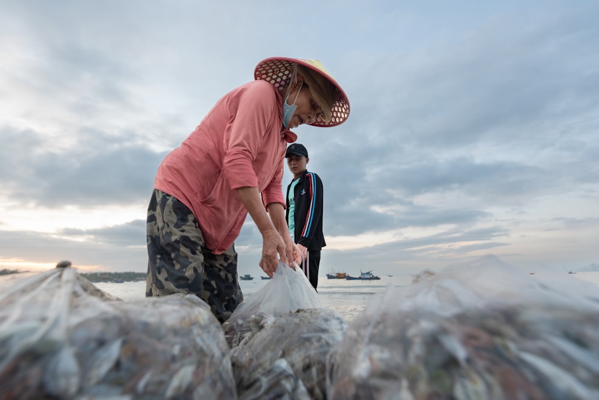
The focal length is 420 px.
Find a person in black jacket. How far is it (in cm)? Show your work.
Pixel: (305, 210)
Opposite edges: (297, 143), (314, 288)
Size in pixels = √((314 − 297)² + (288 − 143)²) = 146 px
Physical size ≈ 123.1 cm
Distance = focal length × physical size / size in pixels = 420 × 123.1 / 146 = 354.1 cm
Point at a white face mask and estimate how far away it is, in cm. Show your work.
Pixel: (289, 108)
Opposite edges: (283, 126), (302, 82)
Size in pixels = √((302 − 283)² + (126 − 82)²) = 48 px
Physical size ≈ 18.4 cm
Distance = focal length × physical size / size in pixels = 420 × 18.4 / 48 = 161.0 cm
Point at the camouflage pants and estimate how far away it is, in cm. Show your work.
Pixel: (187, 258)
Opposite edges: (148, 207), (230, 314)
Size in pixels = √((230 − 148)² + (314 − 207)²) = 135 px
Physical size ≈ 48.1 cm
Distance = focal length × physical size / size in pixels = 420 × 48.1 / 135 = 149.6 cm
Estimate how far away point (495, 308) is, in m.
0.751
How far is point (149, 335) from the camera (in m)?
0.754
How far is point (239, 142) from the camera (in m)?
1.417
